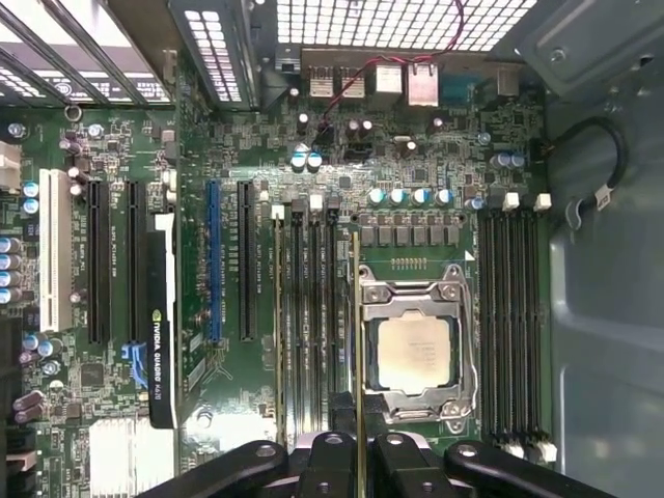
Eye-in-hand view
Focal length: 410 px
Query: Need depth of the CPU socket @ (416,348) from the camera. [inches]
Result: 9.4
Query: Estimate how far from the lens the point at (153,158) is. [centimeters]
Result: 23.4
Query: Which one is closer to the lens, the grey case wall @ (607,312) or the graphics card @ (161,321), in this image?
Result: graphics card
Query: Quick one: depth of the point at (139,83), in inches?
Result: 8.1
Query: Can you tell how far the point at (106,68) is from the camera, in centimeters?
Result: 18.6
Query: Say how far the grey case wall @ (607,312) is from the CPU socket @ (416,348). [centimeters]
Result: 10.3
